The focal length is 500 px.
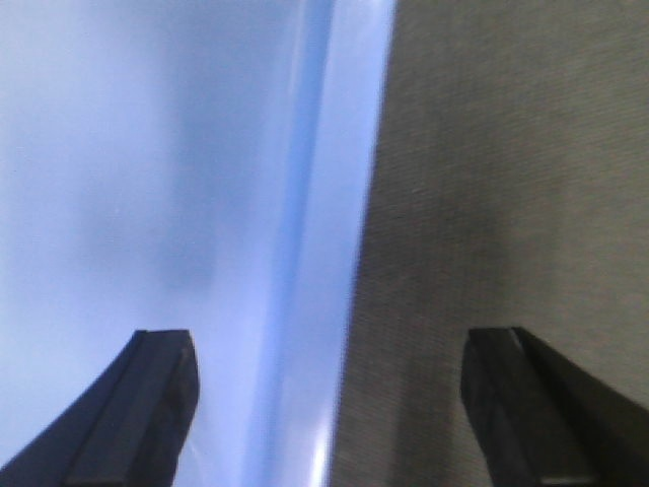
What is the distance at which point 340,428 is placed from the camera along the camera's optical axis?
17.1 centimetres

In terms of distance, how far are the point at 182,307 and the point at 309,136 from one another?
2.88 inches

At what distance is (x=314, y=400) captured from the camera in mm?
132

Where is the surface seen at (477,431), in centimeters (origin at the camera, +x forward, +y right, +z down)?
(10.3, 3.1, 4.2)

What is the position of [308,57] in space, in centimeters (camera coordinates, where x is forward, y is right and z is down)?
(17.3, -0.5, -5.8)

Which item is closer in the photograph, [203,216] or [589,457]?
[589,457]

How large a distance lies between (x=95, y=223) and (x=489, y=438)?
0.139 meters

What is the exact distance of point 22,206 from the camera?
17.1 centimetres

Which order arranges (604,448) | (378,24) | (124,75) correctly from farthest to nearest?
1. (124,75)
2. (378,24)
3. (604,448)

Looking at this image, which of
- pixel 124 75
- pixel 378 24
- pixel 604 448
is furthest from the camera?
pixel 124 75

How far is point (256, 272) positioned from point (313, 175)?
0.198ft

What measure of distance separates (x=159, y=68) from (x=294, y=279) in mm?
84

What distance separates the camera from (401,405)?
0.175 meters

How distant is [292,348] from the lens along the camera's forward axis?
0.132 meters

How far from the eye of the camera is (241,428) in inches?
7.04

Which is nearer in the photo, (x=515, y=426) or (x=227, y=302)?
(x=515, y=426)

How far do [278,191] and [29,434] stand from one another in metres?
0.119

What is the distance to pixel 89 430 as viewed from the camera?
8.0 centimetres

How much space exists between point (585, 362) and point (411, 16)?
124 mm

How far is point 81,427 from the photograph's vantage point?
0.264 ft

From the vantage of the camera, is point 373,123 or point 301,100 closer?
point 373,123

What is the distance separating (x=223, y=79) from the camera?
0.563 feet

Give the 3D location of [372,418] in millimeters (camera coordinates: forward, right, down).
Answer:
(174, 17, 66)
